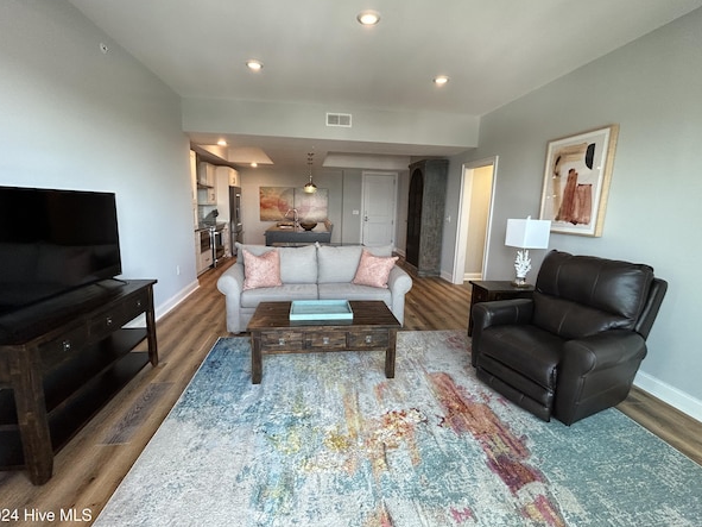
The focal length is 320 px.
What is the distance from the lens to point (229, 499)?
1.46m

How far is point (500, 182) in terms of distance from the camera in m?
4.22

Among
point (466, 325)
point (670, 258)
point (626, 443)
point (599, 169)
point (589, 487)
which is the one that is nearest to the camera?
point (589, 487)

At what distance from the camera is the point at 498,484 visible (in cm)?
159

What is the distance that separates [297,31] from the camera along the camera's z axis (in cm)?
244

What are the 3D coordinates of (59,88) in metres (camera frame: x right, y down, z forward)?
(-2.03, -1.22, 2.17)

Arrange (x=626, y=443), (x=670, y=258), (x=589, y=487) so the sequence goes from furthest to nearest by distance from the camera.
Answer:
(x=670, y=258), (x=626, y=443), (x=589, y=487)

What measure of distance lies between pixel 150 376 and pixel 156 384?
15 centimetres

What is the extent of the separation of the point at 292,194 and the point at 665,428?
793cm

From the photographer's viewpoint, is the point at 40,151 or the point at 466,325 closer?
the point at 40,151

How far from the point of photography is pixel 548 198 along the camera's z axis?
11.0ft

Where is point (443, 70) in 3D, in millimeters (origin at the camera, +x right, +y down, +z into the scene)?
(920, -1917, 3092)

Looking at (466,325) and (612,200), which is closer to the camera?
(612,200)

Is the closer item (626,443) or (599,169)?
(626,443)

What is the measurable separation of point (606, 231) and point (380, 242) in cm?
642

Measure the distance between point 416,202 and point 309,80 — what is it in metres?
3.58

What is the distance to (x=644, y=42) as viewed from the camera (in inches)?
94.6

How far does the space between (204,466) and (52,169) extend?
220cm

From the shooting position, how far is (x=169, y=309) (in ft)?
12.5

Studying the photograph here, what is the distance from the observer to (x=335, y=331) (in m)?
2.35

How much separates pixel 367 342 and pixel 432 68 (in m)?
2.66

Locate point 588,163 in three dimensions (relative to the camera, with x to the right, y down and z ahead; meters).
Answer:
(2.16, -0.91, 2.85)

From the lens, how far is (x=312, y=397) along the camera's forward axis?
7.34 feet
